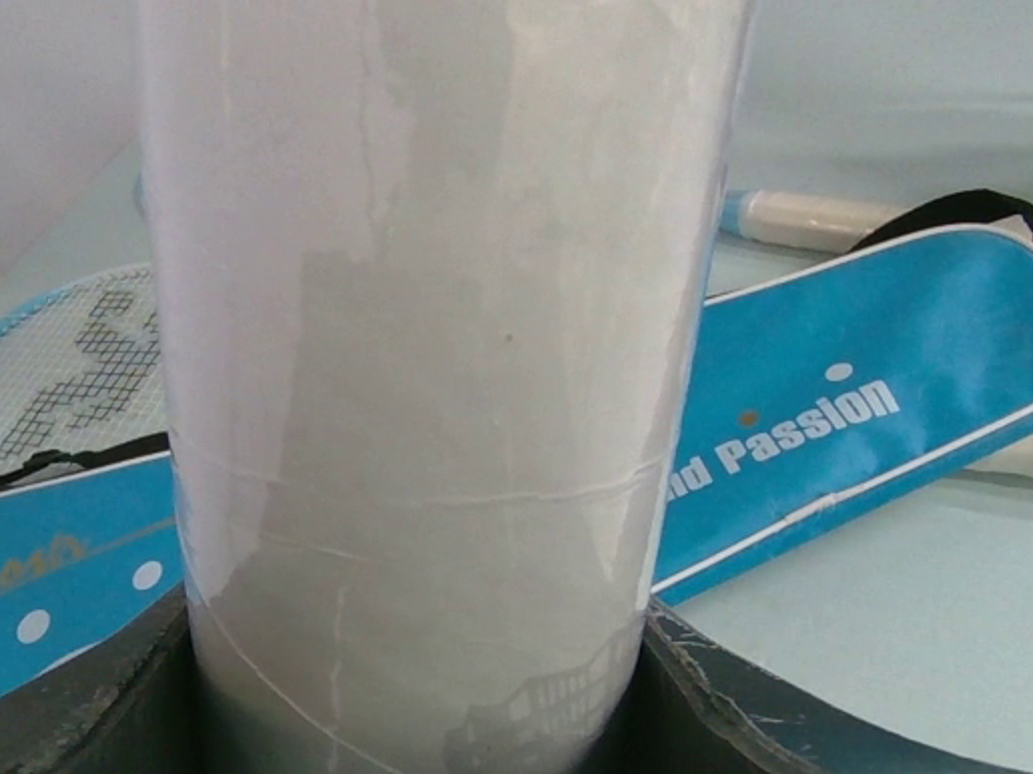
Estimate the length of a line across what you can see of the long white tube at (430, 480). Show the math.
True span ≈ 5.2 cm
Endpoints: (179, 480), (664, 480)
Apparent span = 664 - 179 = 485 px
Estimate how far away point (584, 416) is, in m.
0.080
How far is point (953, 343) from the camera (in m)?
0.332
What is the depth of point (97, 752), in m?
0.083
